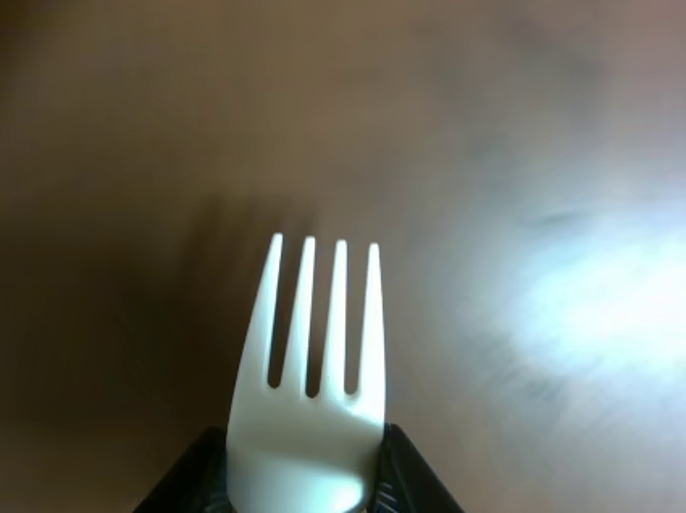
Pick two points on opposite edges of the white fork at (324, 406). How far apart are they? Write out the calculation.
True span ≈ 2.6 cm
Edges: (234, 397), (383, 412)
Span in pixels = √((383 − 234)² + (412 − 397)²) = 150 px
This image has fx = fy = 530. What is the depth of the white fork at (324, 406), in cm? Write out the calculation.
Depth = focal length × true span / span in pixels = 530 × 2.6 / 150 = 9.2 cm
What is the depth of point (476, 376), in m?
0.109
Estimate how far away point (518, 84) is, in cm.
9.5
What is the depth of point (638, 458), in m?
0.113
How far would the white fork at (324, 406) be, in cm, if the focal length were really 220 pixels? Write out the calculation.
Depth = focal length × true span / span in pixels = 220 × 2.6 / 150 = 3.8 cm
